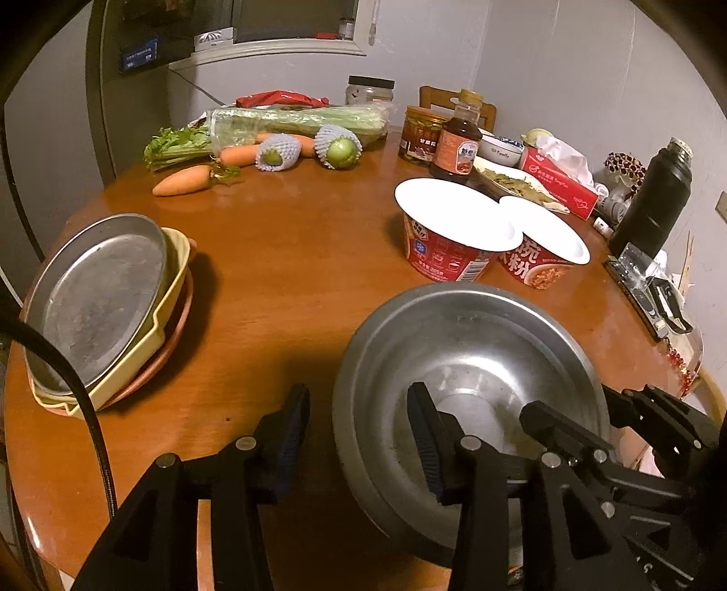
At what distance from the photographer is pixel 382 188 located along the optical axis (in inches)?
12.66

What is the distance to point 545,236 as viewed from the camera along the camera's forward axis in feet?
0.840

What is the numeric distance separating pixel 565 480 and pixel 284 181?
1.207ft

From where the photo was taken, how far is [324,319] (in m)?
0.181

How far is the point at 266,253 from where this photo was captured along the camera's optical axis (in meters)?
0.215

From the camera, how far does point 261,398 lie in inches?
5.53

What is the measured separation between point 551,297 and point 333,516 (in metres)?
0.267

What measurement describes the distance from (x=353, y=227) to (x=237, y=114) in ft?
0.896

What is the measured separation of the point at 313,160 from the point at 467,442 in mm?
410

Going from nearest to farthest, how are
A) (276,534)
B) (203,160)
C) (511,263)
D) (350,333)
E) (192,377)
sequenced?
(276,534) < (192,377) < (350,333) < (511,263) < (203,160)

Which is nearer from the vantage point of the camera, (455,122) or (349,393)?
(349,393)

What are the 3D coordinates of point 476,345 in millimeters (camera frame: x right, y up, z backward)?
(70, -17, -158)

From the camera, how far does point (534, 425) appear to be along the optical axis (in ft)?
0.351

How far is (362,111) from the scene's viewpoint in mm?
356

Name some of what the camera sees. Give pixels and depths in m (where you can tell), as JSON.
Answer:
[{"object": "round wooden table", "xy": [291, 254], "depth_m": 0.219}, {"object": "steel plate", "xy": [100, 295]}, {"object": "sauce bottle", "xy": [456, 141], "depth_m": 0.316}, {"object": "black flask", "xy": [654, 204]}, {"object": "large steel bowl", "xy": [472, 363], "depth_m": 0.160}]

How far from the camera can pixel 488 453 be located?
0.228 ft

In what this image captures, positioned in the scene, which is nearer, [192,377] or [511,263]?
[192,377]

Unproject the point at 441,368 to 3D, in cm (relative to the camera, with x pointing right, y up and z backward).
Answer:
(4.7, -3.0, -15.8)
